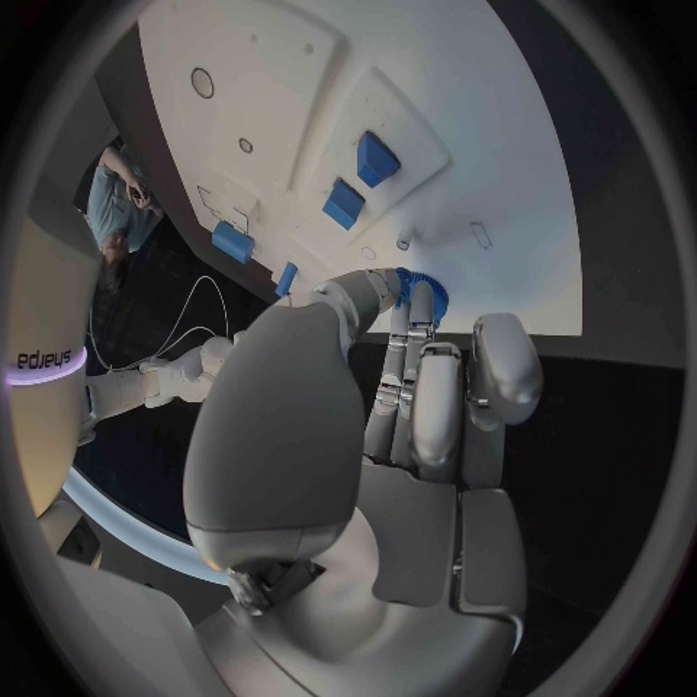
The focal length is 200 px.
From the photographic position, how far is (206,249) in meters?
0.400

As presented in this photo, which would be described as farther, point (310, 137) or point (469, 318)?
point (469, 318)

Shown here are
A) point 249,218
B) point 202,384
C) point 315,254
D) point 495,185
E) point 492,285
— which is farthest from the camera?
point 202,384

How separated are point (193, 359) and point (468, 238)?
0.523 metres

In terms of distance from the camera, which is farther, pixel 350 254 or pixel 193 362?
pixel 193 362

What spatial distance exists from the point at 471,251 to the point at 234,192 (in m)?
0.218

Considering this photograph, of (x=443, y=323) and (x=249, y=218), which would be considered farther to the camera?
(x=443, y=323)

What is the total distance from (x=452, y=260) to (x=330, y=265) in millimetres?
144

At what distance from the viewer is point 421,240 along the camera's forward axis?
0.447 ft

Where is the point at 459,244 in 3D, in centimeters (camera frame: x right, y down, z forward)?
(7.9, -6.1, 12.1)

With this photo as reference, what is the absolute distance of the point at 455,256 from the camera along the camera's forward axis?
13.2 centimetres

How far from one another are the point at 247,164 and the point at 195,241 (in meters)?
0.416

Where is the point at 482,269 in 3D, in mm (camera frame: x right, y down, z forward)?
(102, -50, 127)

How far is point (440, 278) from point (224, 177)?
227 millimetres

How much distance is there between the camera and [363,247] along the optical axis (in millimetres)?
178

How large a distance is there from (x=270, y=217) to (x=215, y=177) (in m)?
0.071

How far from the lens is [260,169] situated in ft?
0.397

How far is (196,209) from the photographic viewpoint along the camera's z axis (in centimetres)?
22.4

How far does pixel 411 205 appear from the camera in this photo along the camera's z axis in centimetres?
11.4

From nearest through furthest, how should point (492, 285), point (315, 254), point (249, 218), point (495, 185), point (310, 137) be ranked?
point (495, 185), point (310, 137), point (492, 285), point (249, 218), point (315, 254)

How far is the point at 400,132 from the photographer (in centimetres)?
7.0

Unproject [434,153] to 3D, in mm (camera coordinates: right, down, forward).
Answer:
(41, -77, 72)

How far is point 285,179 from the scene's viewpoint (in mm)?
123
